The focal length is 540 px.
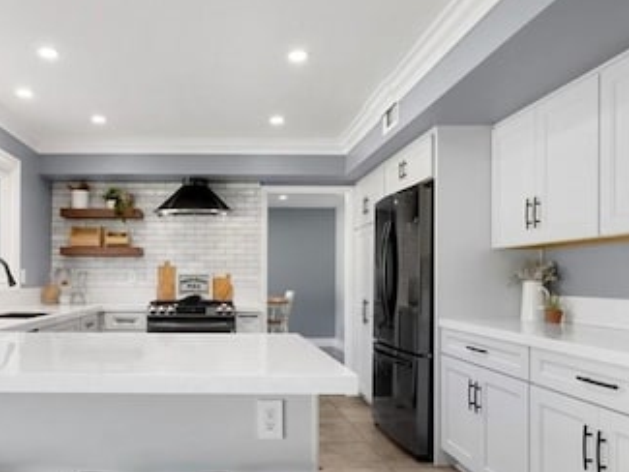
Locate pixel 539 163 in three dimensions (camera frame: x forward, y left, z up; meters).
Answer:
(3.34, -1.17, 0.38)

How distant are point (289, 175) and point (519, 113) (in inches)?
83.5

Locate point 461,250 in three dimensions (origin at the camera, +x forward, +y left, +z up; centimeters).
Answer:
(372, -88, -11)

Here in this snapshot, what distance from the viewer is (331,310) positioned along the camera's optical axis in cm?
916

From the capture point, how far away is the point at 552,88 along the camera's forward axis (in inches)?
126

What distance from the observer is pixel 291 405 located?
1.61 m

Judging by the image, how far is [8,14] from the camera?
2.39 meters

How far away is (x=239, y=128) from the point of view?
4572mm

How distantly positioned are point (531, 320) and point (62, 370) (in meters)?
2.87

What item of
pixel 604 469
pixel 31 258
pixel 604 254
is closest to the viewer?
pixel 604 469

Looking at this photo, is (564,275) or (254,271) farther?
(254,271)

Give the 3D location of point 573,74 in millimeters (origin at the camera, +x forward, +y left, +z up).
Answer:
(3008, -1183, 755)

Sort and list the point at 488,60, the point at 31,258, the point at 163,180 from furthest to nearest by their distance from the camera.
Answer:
the point at 163,180
the point at 31,258
the point at 488,60

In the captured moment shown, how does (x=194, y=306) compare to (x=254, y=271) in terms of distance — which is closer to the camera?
(x=194, y=306)

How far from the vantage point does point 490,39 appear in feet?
8.53

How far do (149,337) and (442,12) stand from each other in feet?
6.66

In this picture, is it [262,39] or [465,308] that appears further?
[465,308]

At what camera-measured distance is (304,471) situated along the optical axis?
163 cm

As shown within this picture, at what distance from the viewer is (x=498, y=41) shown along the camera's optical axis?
2538 mm

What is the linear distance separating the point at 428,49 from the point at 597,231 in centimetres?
122

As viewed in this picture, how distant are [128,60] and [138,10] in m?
0.60

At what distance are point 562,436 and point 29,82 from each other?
3411mm

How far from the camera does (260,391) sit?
4.04 ft
